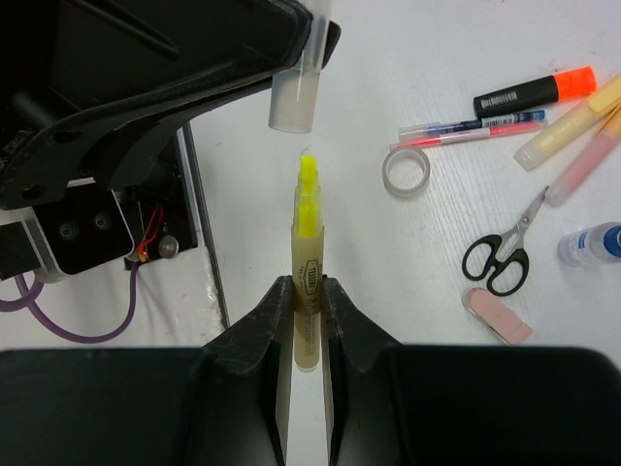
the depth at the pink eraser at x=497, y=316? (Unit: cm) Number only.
34.1
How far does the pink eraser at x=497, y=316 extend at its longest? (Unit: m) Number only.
0.065
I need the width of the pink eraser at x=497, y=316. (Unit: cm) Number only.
2.3
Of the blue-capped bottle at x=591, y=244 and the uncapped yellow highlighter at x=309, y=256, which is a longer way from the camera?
blue-capped bottle
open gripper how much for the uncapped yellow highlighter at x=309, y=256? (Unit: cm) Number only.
1.0
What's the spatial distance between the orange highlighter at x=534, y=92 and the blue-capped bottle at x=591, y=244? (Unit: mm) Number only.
165
